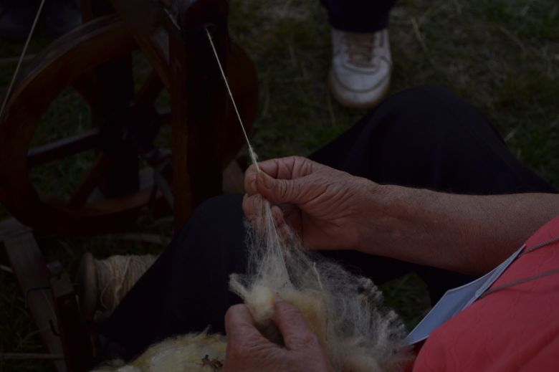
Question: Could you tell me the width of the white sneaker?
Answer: 0.11 metres

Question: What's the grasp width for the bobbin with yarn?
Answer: 0.07 metres

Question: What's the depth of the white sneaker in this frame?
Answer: 1.93 metres

